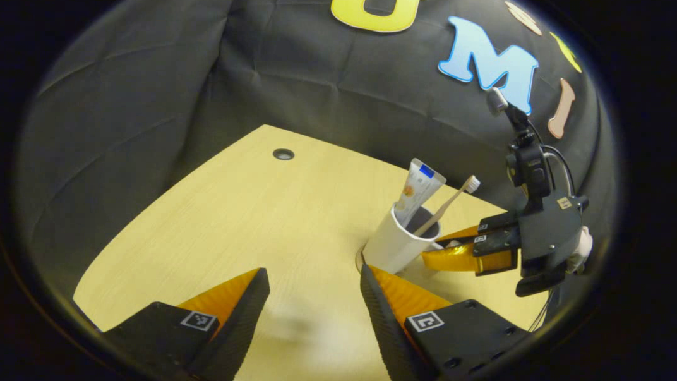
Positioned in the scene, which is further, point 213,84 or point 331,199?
point 213,84

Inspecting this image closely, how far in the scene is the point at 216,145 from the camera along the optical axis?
3.154 feet

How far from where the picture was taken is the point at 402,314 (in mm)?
84

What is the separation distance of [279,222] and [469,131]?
0.76m

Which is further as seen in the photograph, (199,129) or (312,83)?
(199,129)

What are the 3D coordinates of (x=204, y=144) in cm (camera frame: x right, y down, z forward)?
(-76.5, -29.4, 93.6)

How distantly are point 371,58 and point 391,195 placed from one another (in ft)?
1.94

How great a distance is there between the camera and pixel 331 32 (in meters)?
0.58

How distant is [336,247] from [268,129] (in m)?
0.55

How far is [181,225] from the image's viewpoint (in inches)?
11.65

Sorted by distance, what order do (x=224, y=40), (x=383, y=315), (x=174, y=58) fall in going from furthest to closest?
(x=224, y=40), (x=174, y=58), (x=383, y=315)

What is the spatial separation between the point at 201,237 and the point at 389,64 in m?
0.85

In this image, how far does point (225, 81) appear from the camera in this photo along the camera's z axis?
0.77m

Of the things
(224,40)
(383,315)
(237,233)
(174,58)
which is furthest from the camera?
(224,40)

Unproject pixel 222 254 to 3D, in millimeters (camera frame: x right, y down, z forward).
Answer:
(-195, 129, 288)

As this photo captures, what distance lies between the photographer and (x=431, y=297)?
96mm

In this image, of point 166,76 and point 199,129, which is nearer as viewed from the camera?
point 166,76

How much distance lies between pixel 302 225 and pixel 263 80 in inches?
30.68

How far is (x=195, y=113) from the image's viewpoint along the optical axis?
778 millimetres

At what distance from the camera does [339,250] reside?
371 mm

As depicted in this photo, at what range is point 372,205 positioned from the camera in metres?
0.50

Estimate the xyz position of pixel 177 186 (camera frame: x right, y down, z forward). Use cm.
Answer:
(-37.4, -0.6, 35.8)

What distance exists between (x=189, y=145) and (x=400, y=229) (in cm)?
109.8
